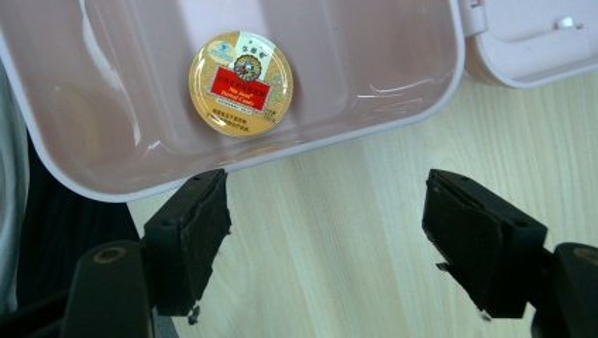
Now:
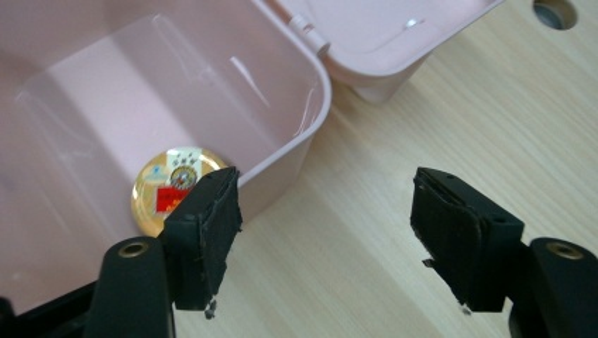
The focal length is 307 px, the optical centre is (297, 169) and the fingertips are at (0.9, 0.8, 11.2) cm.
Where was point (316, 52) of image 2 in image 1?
[467, 36]
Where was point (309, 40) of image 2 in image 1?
[469, 18]
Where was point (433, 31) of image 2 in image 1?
[583, 47]
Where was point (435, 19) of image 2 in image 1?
[592, 30]
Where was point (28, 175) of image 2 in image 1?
out of view
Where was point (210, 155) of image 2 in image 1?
[281, 56]
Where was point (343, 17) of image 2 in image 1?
out of view
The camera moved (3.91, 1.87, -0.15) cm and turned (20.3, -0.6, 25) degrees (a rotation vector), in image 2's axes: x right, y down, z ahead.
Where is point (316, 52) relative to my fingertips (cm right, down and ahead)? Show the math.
Match in image 1: (467, 36)
Lens distortion: small
Without the rotation = (467, 36) rotated by (-20.3, 0.6, -25) degrees = (409, 97)
Shift in x = 409 − 316 = 93 px
Pixels from centre = 409 − 297 = 112 px
Depth = (focal length × move right − pixels from centre × move ahead) / shift = (307 × 3.91 − 112 × (-0.15)) / 93 = (1200.37 − (-16.8)) / 93 = 1217.17 / 93 = 13.1 cm
Right of the camera = (x − centre x) × depth / focal length = (316 − 297) × 13.1 / 307 = 0.8 cm
Down from the camera = (y − centre y) × depth / focal length = (52 − 169) × 13.1 / 307 = -5.0 cm
From the fingertips = (right, down, depth) − fingertips = (0.8, -5.0, 13.1) − (0.9, 0.8, 11.2) = (-0.1, -5.8, 1.9) cm
Between the fingers? no
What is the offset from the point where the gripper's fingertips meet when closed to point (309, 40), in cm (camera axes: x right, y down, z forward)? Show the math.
Match in image 1: (469, 18)
Lens distortion: small
Without the rotation = (469, 18) rotated by (-20.3, 0.6, -25) degrees = (402, 84)
Shift in x = 402 − 309 = 93 px
Pixels from centre = 402 − 297 = 105 px
Depth = (focal length × move right − pixels from centre × move ahead) / shift = (307 × 3.91 − 105 × (-0.15)) / 93 = (1200.37 − (-15.75)) / 93 = 1216.12 / 93 = 13.1 cm
Right of the camera = (x − centre x) × depth / focal length = (309 − 297) × 13.1 / 307 = 0.5 cm
Down from the camera = (y − centre y) × depth / focal length = (40 − 169) × 13.1 / 307 = -5.5 cm
From the fingertips = (right, down, depth) − fingertips = (0.5, -5.5, 13.1) − (0.9, 0.8, 11.2) = (-0.4, -6.3, 1.9) cm
Between the fingers? no
